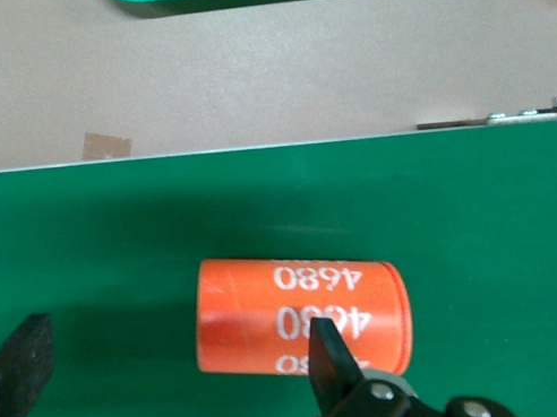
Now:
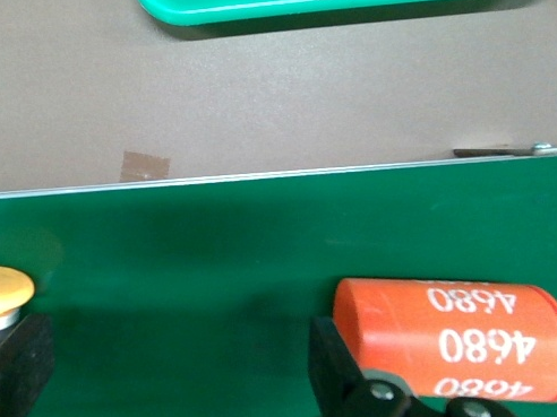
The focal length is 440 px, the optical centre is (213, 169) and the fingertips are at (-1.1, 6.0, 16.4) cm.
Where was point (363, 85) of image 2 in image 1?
[325, 60]
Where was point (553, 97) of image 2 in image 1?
[515, 70]
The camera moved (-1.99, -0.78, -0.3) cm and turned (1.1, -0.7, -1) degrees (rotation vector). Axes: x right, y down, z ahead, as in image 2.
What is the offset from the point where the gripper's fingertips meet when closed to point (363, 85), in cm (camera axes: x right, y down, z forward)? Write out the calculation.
Match in image 1: (325, 60)
Lens distortion: small
With the camera's turn undone = (325, 60) rotated by (-1.1, 0.7, 1) degrees = (332, 71)
Disparity in x = 332 - 363 = -31 px
Pixels from centre = 332 - 213 = 119 px
Depth = (focal length * move right - pixels from centre * move ahead) / disparity = (440 * (-1.99) - 119 * (-0.3)) / (-31) = (-875.6 - (-35.7)) / (-31) = -839.9 / (-31) = 27.1 cm
Right of the camera = (x - centre x) * depth / focal length = (363 - 213) * 27.1 / 440 = 9.2 cm
Down from the camera = (y - centre y) * depth / focal length = (85 - 169) * 27.1 / 440 = -5.2 cm
From the fingertips = (right, down, depth) - fingertips = (9.2, -5.2, 27.1) - (-1.1, 6.0, 16.4) = (10.3, -11.2, 10.7) cm
Between the fingers? no
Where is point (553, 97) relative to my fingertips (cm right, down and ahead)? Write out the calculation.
Match in image 1: (515, 70)
Lens distortion: small
With the camera's turn undone = (515, 70) rotated by (-1.1, 0.7, 1) degrees = (523, 83)
Disparity in x = 523 - 553 = -30 px
Pixels from centre = 523 - 213 = 310 px
Depth = (focal length * move right - pixels from centre * move ahead) / disparity = (440 * (-1.99) - 310 * (-0.3)) / (-30) = (-875.6 - (-93)) / (-30) = -782.6 / (-30) = 26.1 cm
Right of the camera: about 20.4 cm
Down from the camera: about -4.3 cm
From the fingertips = (right, down, depth) - fingertips = (20.4, -4.3, 26.1) - (-1.1, 6.0, 16.4) = (21.5, -10.3, 9.7) cm
Between the fingers? no
